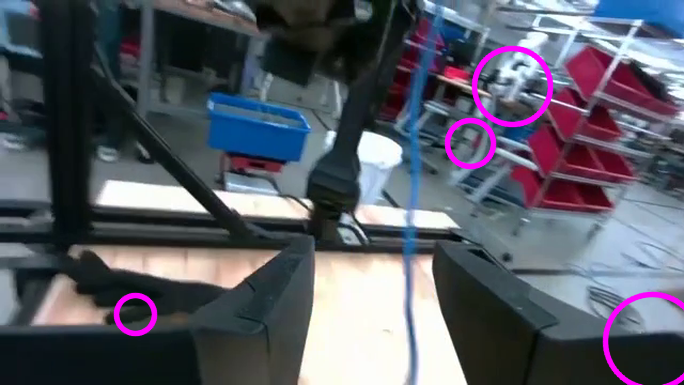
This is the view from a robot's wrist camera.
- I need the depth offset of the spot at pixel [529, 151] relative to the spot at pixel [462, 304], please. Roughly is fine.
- Approximately 2.6 m.
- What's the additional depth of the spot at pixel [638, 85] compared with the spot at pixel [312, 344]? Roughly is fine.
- Just about 2.3 m.
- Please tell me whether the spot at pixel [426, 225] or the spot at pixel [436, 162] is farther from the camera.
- The spot at pixel [436, 162], I'd say.
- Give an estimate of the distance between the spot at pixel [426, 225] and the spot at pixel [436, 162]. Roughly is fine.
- Looks like 3.5 m.
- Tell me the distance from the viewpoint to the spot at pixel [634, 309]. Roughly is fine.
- 2.4 m from the camera.
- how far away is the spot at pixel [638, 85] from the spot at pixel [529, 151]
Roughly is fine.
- Straight line: 1.0 m.
